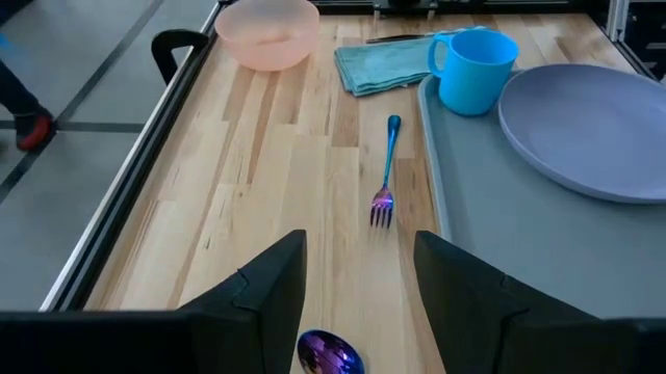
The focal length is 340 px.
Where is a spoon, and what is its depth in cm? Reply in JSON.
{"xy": [327, 354], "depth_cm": 28.0}
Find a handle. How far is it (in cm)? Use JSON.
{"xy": [393, 119], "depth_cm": 48.5}
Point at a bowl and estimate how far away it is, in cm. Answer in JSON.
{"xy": [266, 29], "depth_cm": 65.4}
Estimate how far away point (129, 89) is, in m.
1.97
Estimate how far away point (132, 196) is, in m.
0.41
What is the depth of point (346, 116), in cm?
49.9
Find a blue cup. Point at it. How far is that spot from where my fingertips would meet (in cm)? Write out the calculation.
Where the fingertips would meet: at (366, 248), depth: about 11.0 cm
Blue cup: at (482, 83), depth: about 43.2 cm
Ahead = object depth - fingertip depth = 43.2 - 11.0 = 32.2 cm
Right of the fingertips: about 17.9 cm
Down from the fingertips: about -15.7 cm
Total distance = sqrt(ahead^2 + right^2 + down^2) = sqrt(32.2^2 + 17.9^2 + (-15.7)^2) = 40.0 cm
